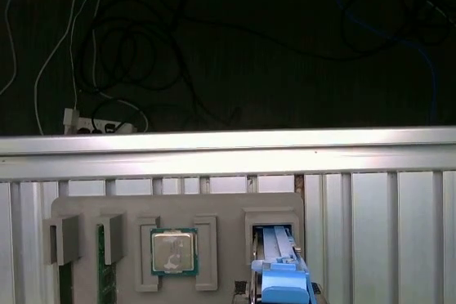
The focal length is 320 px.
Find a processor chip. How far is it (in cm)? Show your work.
Position in the image: (173, 246)
Edge pixels: (174, 230), (174, 274)
Apparent span = 274 - 230 = 44 px
Actual span ≈ 3.6 cm
Depth = focal length × actual span / apparent span = 320 × 3.6 / 44 = 26.2 cm
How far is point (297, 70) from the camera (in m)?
1.101
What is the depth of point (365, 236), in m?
0.277
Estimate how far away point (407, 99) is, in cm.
111.5
